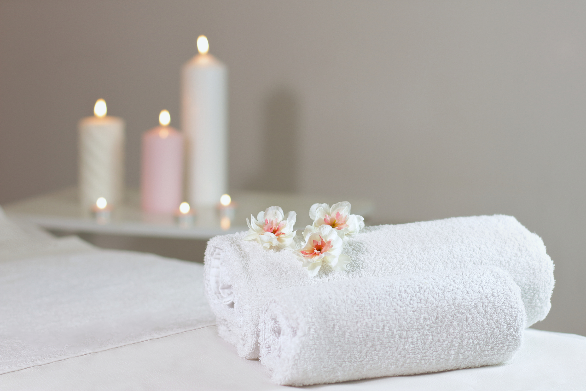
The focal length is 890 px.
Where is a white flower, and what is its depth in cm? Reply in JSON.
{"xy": [322, 250], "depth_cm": 85.1}
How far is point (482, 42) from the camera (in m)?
1.44
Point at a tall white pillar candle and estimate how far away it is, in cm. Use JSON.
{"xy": [205, 126], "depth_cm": 141.8}
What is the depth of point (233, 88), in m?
1.63
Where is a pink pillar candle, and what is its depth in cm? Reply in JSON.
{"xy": [162, 168], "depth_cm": 139.5}
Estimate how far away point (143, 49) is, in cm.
169.6
